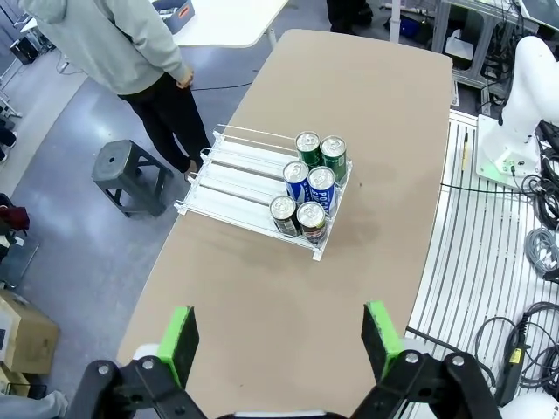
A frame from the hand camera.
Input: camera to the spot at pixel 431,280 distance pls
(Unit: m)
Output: Maybe 0.723 m.
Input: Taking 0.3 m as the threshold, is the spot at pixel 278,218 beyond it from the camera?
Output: Yes.
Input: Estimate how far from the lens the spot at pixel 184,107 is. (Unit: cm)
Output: It's 125.9 cm away.
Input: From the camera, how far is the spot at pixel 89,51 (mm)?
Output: Close to 835 mm.
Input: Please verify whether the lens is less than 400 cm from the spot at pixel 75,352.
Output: Yes.
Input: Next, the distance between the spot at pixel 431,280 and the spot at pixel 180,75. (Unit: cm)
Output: That's roughly 110.5 cm.
